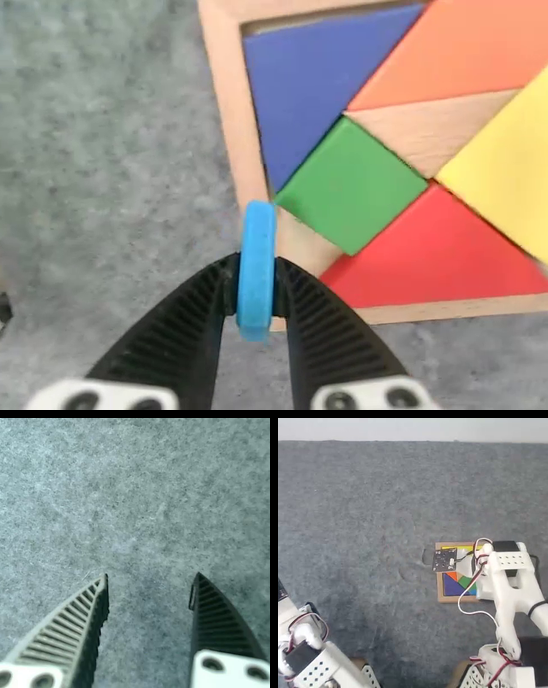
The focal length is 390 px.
Prompt: How far are point (501,46) and the wooden tray at (224,102) from each other, in cm?
Response: 7.9 centimeters

Prompt: Which has the lower depth value, point (421,374) or the wooden tray at (224,102)?
Response: the wooden tray at (224,102)

Prompt: the depth at point (124,248), in cm?
Response: 14.9 centimeters

Prompt: is point (342,376) further away than 5 centimeters from cam
Response: yes

Prompt: I want to know how far point (124,248) is from point (385,257). Report lengths in cm.
Response: 9.7 centimeters

Prompt: Guess how far point (385,257) is from the lens. Report lengths in cm.
Response: 14.0 centimeters

Prompt: From where this photo was taken, how far away is point (481,172), in cm?
Response: 12.5 centimeters

